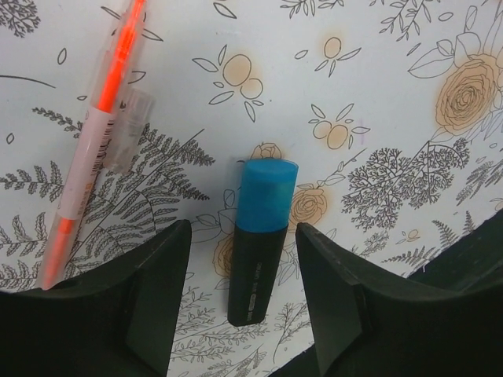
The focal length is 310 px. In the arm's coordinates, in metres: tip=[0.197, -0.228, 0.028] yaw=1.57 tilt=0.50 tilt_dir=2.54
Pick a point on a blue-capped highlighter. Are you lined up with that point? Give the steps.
Blue-capped highlighter: at (265, 197)
Spot straight below the gripper: (242, 228)
Gap right in the picture ≈ 0.009 m
Gap up in the picture ≈ 0.017 m
Picture right, in the arm's axes = (cos(yaw), sin(yaw)) = (cos(1.57), sin(1.57)) = (0.001, 1.000)
Picture up, in the arm's axes = (-sin(yaw), cos(yaw)) = (-1.000, 0.001)
Move = gap right × picture right + gap up × picture up = 0.009 × (0.001, 1.000) + 0.017 × (-1.000, 0.001) = (-0.017, 0.009) m
Goal = tip + move = (0.197, -0.228) + (-0.017, 0.009) = (0.180, -0.219) m
Length of the move = √((-0.017)² + 0.009²) = 0.019 m
Lined up (within 0.02 m)? 0.019 < 0.02, so yes
